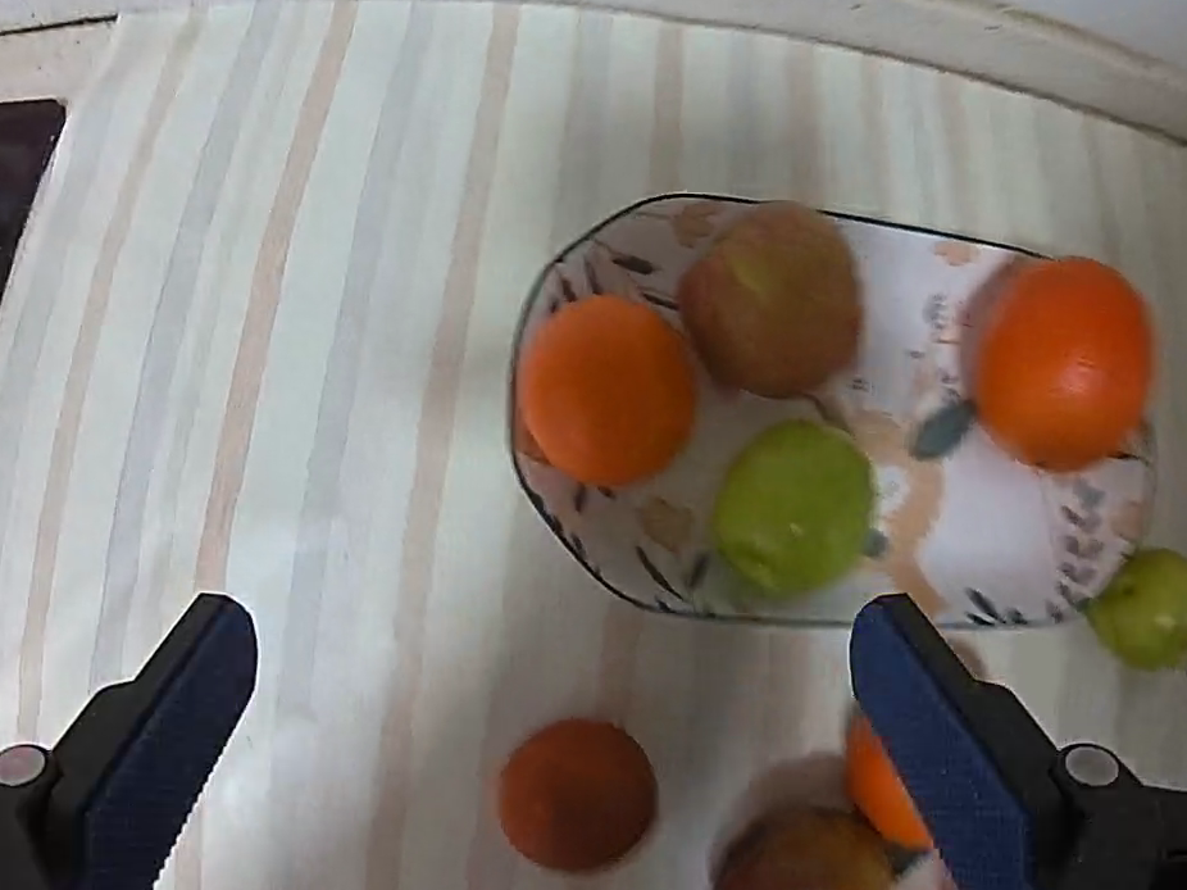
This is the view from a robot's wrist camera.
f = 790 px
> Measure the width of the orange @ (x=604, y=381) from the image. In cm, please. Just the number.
6
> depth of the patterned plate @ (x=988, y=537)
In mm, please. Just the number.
284
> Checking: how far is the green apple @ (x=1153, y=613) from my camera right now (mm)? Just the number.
240
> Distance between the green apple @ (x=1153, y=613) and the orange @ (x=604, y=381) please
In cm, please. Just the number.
25
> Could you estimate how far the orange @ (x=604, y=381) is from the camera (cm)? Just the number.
24
